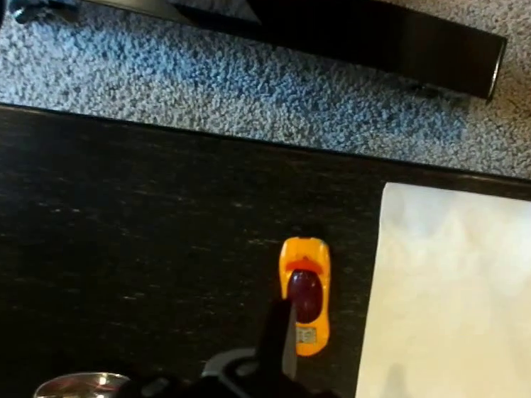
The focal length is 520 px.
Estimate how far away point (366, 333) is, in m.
0.324
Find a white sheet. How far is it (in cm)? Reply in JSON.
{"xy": [488, 265], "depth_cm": 31.5}
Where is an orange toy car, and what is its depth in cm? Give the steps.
Location: (302, 256)
Endpoints: (304, 238), (304, 355)
Span in pixels = 355 − 238 = 117 px
Real span ≈ 7.2 cm
Depth = focal length × real span / span in pixels = 520 × 7.2 / 117 = 32.0 cm
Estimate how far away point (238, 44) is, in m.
0.736
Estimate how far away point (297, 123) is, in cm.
74.6
